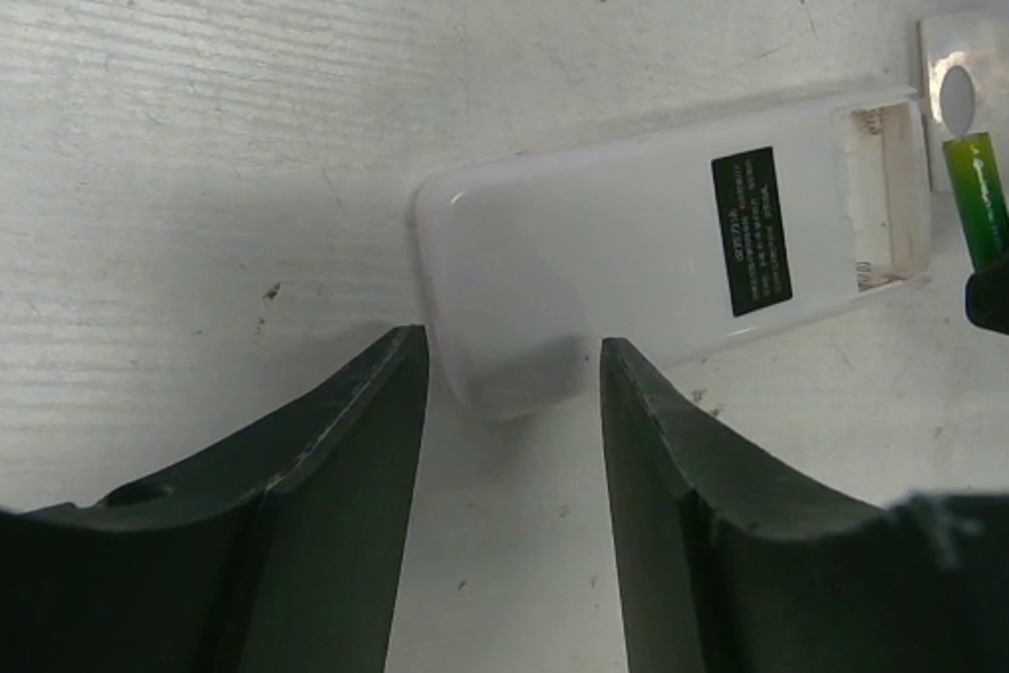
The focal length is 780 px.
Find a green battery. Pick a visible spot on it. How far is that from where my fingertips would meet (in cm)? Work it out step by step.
Where the fingertips would meet: pixel (510, 351), depth ~ 14.9 cm
Green battery: pixel (970, 153), depth ~ 18.0 cm
Forward = object depth - fingertip depth = 18.0 - 14.9 = 3.1 cm
Right of the fingertips ~ 10.6 cm
Down from the fingertips ~ -4.2 cm
Straight-line distance = sqrt(forward**2 + right**2 + down**2) = sqrt(3.1**2 + 10.6**2 + (-4.2)**2) = 11.8 cm
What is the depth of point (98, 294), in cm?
14.7
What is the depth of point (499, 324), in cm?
16.0
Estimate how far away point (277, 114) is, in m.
0.156
